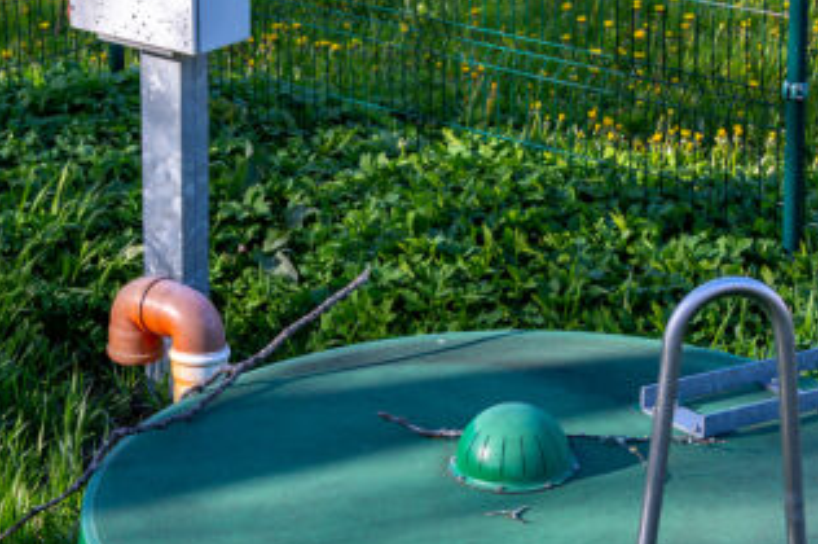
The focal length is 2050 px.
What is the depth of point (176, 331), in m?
5.062
